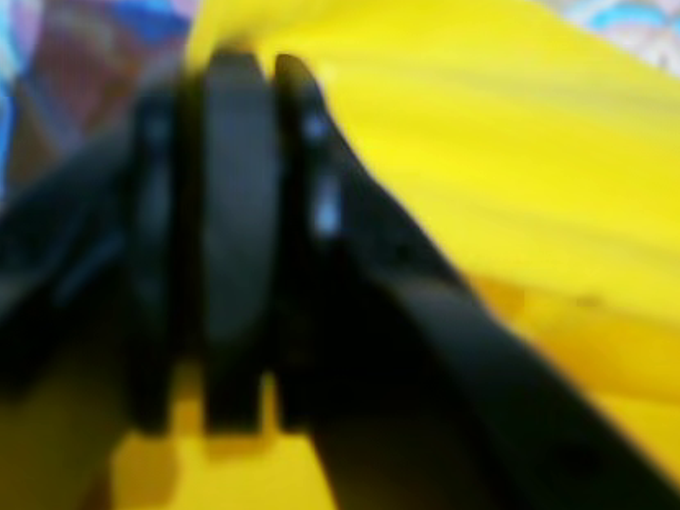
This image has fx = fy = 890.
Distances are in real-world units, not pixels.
The Euclidean distance from the spot at pixel (x=20, y=154) to the spot at pixel (x=471, y=377) measures 136 mm.
From the viewpoint of this photo, the spot at pixel (x=626, y=364) is 203 mm away.
The spot at pixel (x=20, y=154) appears at a camera distance of 181 mm.
